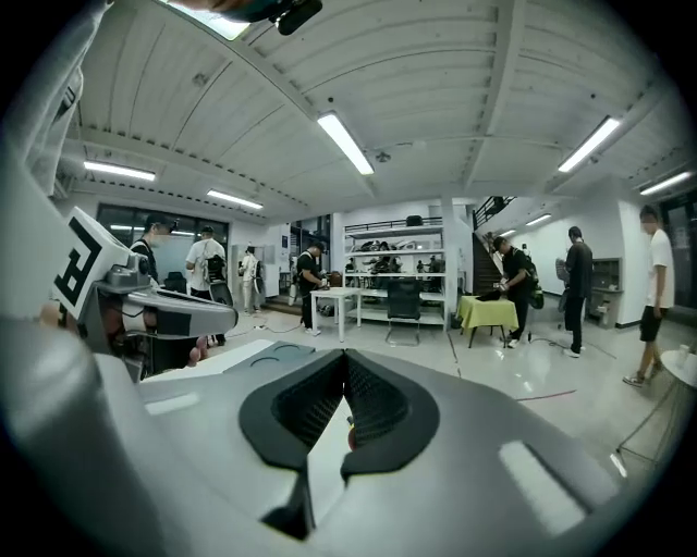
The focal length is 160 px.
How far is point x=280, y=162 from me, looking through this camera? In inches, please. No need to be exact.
Around 93 inches.

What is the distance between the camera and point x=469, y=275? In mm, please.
Around 4323 millimeters.

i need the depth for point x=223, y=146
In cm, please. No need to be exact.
Around 171 centimeters.

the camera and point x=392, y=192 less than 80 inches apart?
No.

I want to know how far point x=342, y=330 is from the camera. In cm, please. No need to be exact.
Around 246 centimeters.

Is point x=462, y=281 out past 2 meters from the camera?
Yes.

